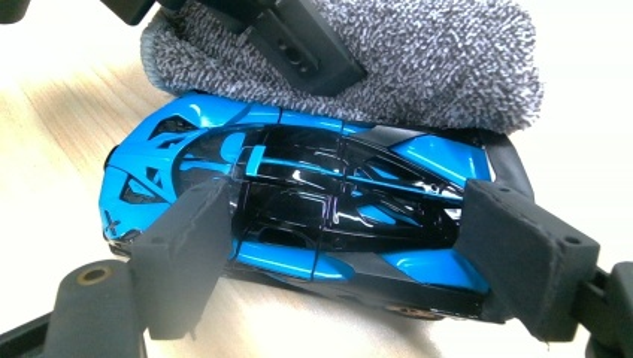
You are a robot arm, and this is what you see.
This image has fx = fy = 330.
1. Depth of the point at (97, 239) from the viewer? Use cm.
12.5 centimetres
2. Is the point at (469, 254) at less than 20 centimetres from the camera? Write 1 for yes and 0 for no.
1
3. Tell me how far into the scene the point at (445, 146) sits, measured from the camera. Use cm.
11.5 centimetres
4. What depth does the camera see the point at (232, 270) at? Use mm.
110 millimetres
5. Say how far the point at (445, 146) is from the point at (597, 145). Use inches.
3.7 inches
